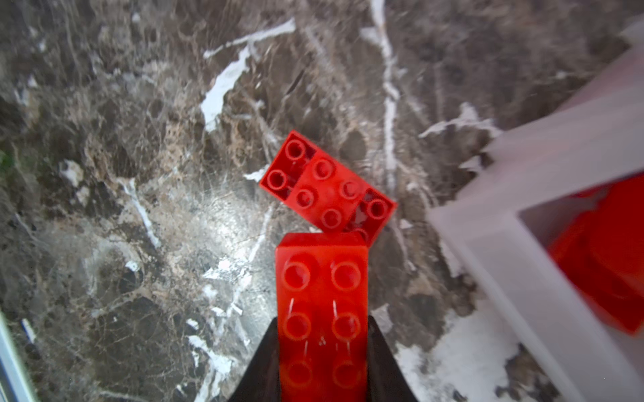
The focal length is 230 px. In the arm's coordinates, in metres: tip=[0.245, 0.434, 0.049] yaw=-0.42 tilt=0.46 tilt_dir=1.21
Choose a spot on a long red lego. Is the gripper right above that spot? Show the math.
Long red lego: pixel (322, 306)
Going straight down, the gripper lands at: (320, 329)
Error right in the image: about 0.001 m
Error up in the image: about 0.018 m
Image right, in the arm's axes = (cos(yaw), sin(yaw)) = (cos(-0.42), sin(-0.42)) = (0.913, -0.408)
Image up, in the arm's axes = (-sin(yaw), cos(yaw)) = (0.408, 0.913)
Move = error right * image right + error up * image up = 0.001 * (0.913, -0.408) + 0.018 * (0.408, 0.913) = (0.008, 0.016) m
Goal = tip + move = (0.245, 0.434) + (0.008, 0.016) = (0.253, 0.450) m
Length of the move = sqrt(0.008^2 + 0.016^2) = 0.018 m
Lined up (within 0.02 m)? 0.018 < 0.02, so yes
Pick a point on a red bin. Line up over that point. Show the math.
Red bin: pixel (487, 222)
Going straight down, the gripper lands at: (320, 329)
Error right in the image: about 0.064 m
Error up in the image: about 0.044 m
Image right, in the arm's axes = (cos(yaw), sin(yaw)) = (cos(-0.42), sin(-0.42)) = (0.913, -0.408)
Image up, in the arm's axes = (-sin(yaw), cos(yaw)) = (0.408, 0.913)
Move = error right * image right + error up * image up = 0.064 * (0.913, -0.408) + 0.044 * (0.408, 0.913) = (0.076, 0.014) m
Goal = tip + move = (0.245, 0.434) + (0.076, 0.014) = (0.321, 0.448) m
Length of the move = sqrt(0.076^2 + 0.014^2) = 0.077 m
Already lined up (within 0.02 m)? 0.077 >= 0.02, so no
